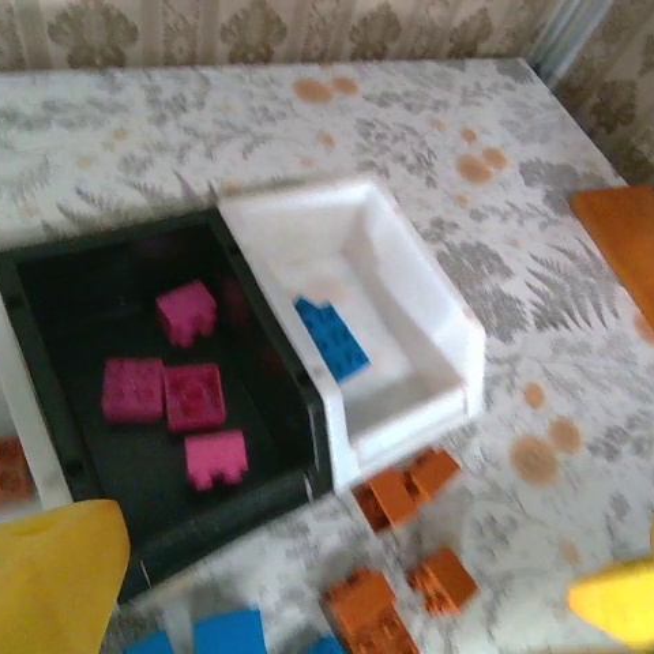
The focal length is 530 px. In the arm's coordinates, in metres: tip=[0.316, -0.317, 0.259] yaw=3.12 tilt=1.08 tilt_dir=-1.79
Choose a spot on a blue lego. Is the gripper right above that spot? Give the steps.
Blue lego: pixel (344, 357)
Where the gripper would land: (242, 623)
Offset right in the image: about 0.040 m
Offset up in the image: about 0.144 m
Image right, in the arm's axes = (cos(yaw), sin(yaw)) = (cos(3.12), sin(3.12)) = (-1.000, 0.022)
Image up, in the arm's axes = (-sin(yaw), cos(yaw)) = (-0.022, -1.000)
Move = offset right * image right + offset up * image up = 0.040 * (-1.000, 0.022) + 0.144 * (-0.022, -1.000) = (-0.043, -0.143) m
Goal = tip + move = (0.316, -0.317) + (-0.043, -0.143) = (0.273, -0.460) m
Distance to move = sqrt((-0.043)^2 + (-0.143)^2) = 0.149 m
Lined up (within 0.02 m)? 0.149 >= 0.02, so no
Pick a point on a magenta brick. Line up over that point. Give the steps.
Magenta brick: pixel (192, 387)
Where the gripper would land: (242, 623)
Offset right in the image: about -0.045 m
Offset up in the image: about 0.123 m
Image right, in the arm's axes = (cos(yaw), sin(yaw)) = (cos(3.12), sin(3.12)) = (-1.000, 0.022)
Image up, in the arm's axes = (-sin(yaw), cos(yaw)) = (-0.022, -1.000)
Move = offset right * image right + offset up * image up = -0.045 * (-1.000, 0.022) + 0.123 * (-0.022, -1.000) = (0.042, -0.124) m
Goal = tip + move = (0.316, -0.317) + (0.042, -0.124) = (0.358, -0.441) m
Distance to move = sqrt(0.042^2 + (-0.124)^2) = 0.131 m
Lined up before the move (within 0.02 m)? 0.131 >= 0.02, so no
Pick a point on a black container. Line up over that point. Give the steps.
Black container: pixel (78, 296)
Where the gripper would land: (242, 623)
Offset right in the image: about -0.118 m
Offset up in the image: about 0.164 m
Image right, in the arm's axes = (cos(yaw), sin(yaw)) = (cos(3.12), sin(3.12)) = (-1.000, 0.022)
Image up, in the arm's axes = (-sin(yaw), cos(yaw)) = (-0.022, -1.000)
Move = offset right * image right + offset up * image up = -0.118 * (-1.000, 0.022) + 0.164 * (-0.022, -1.000) = (0.114, -0.167) m
Goal = tip + move = (0.316, -0.317) + (0.114, -0.167) = (0.430, -0.484) m
Distance to move = sqrt(0.114^2 + (-0.167)^2) = 0.202 m
Lined up before the move (within 0.02 m)? 0.202 >= 0.02, so no
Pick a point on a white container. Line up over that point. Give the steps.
White container: pixel (329, 241)
Where the gripper would land: (242, 623)
Offset right in the image: about 0.030 m
Offset up in the image: about 0.257 m
Image right, in the arm's axes = (cos(yaw), sin(yaw)) = (cos(3.12), sin(3.12)) = (-1.000, 0.022)
Image up, in the arm's axes = (-sin(yaw), cos(yaw)) = (-0.022, -1.000)
Move = offset right * image right + offset up * image up = 0.030 * (-1.000, 0.022) + 0.257 * (-0.022, -1.000) = (-0.036, -0.256) m
Goal = tip + move = (0.316, -0.317) + (-0.036, -0.256) = (0.280, -0.573) m
Distance to move = sqrt((-0.036)^2 + (-0.256)^2) = 0.259 m
Lined up before the move (within 0.02 m)? 0.259 >= 0.02, so no
